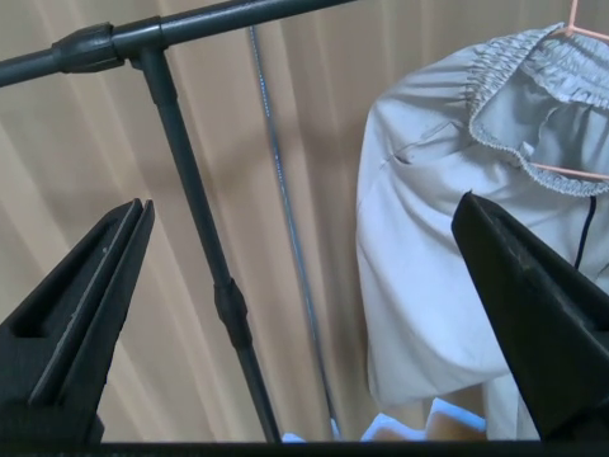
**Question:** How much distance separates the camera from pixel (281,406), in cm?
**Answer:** Looking through the camera, pixel (281,406) is about 96.7 cm away.

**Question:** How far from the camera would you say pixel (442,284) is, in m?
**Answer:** The camera sees pixel (442,284) at a depth of 0.624 m.

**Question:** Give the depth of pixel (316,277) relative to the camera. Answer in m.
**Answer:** Along the camera's viewing axis, pixel (316,277) is 0.782 m out.

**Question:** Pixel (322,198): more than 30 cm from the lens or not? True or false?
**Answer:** True

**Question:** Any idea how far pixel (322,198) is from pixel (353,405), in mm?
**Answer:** distance from pixel (322,198) to pixel (353,405) is roughly 632 mm

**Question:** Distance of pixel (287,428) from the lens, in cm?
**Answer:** Relative to the camera, pixel (287,428) sits at a depth of 102.0 cm.

